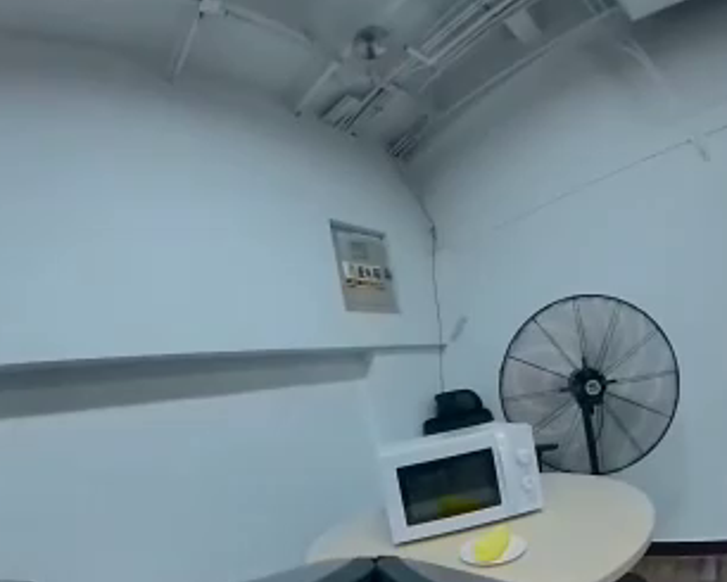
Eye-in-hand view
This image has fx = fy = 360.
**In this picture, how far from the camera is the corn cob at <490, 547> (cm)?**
61.1

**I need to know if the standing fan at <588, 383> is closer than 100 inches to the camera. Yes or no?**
Yes

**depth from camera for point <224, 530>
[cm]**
120.2

